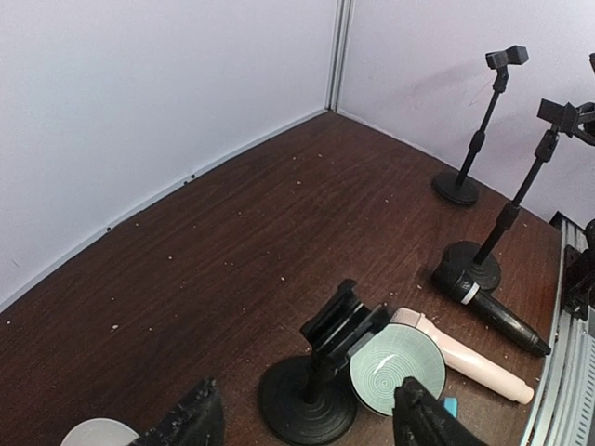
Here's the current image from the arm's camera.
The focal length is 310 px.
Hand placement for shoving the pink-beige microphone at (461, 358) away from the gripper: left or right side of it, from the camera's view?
left
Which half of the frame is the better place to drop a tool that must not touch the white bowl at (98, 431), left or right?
right
